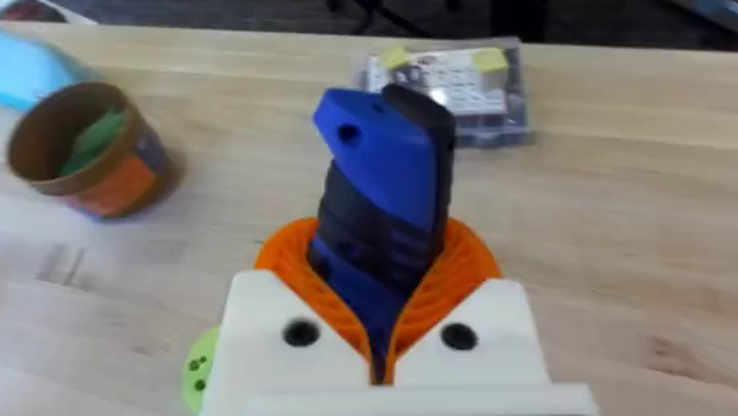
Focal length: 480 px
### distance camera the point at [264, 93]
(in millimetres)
I'd say 649 millimetres.

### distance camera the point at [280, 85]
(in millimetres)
I'd say 653 millimetres.

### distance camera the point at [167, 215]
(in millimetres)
I'd say 555 millimetres.

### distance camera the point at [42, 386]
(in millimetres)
I'd say 459 millimetres.

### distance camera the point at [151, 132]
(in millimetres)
I'd say 544 millimetres.

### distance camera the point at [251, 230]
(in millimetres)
I'd say 528 millimetres.

